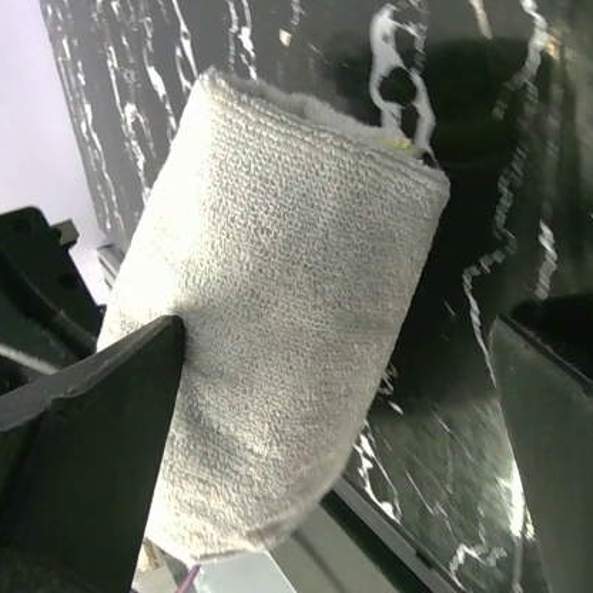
[INFO] range to the towel at x=284, y=235 from gripper tips: 3.1cm
